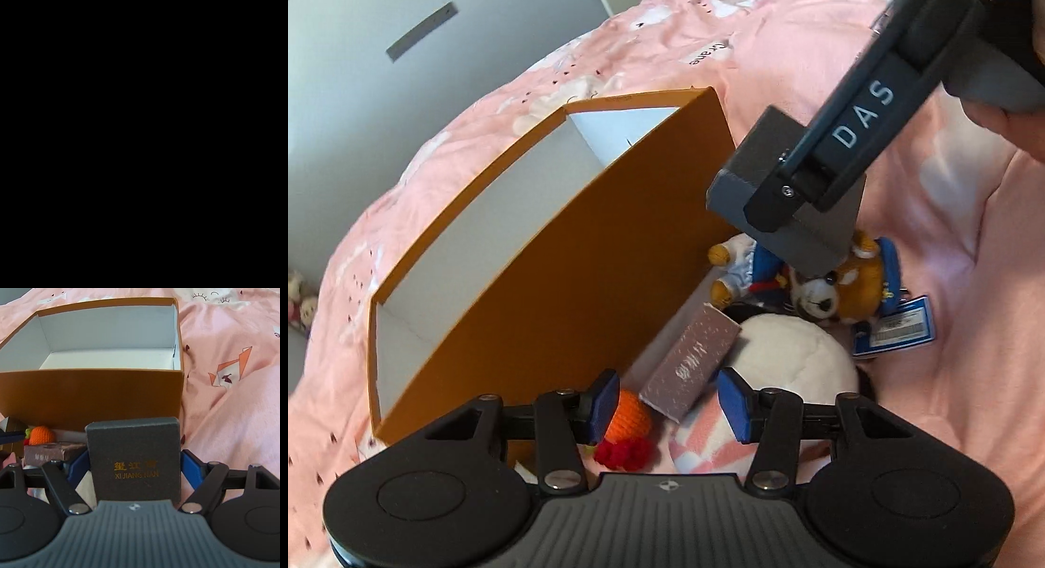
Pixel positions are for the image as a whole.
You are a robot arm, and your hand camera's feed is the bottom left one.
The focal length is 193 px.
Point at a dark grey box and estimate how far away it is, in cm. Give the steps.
Location: (135, 460)
Edge pixels: (90, 463), (180, 460)
Apparent span = sqrt((180 - 90)^2 + (463 - 460)^2) = 90 px
True span ≈ 6.2 cm
Depth = focal length * true span / apparent span = 193 * 6.2 / 90 = 13.3 cm
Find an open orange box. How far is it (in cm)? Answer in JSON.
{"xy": [88, 393], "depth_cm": 20.9}
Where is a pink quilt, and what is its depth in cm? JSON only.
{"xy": [254, 388], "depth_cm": 19.9}
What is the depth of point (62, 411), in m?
0.24
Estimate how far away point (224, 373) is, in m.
0.30
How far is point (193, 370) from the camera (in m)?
0.31
